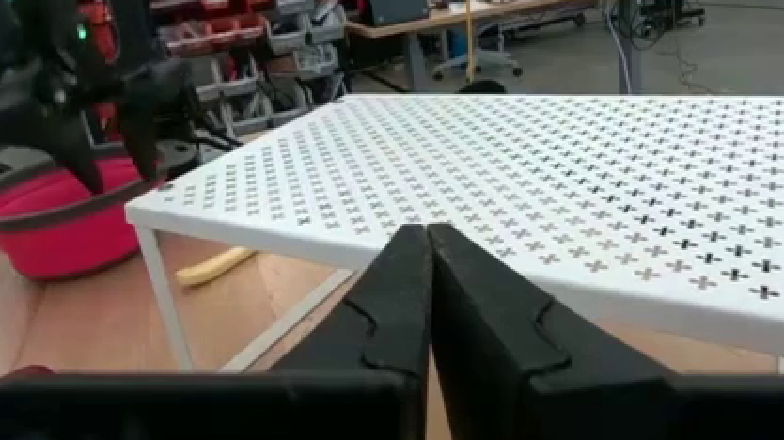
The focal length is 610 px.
**How far must the arm move sideways so the gripper is aligned with the white perforated metal stand seen at (651, 200)? Round it.**
0.11 m right.

**By how much should the gripper move forward to bring its tips level with the white perforated metal stand seen at (651, 200)? Round it.**
0.13 m.

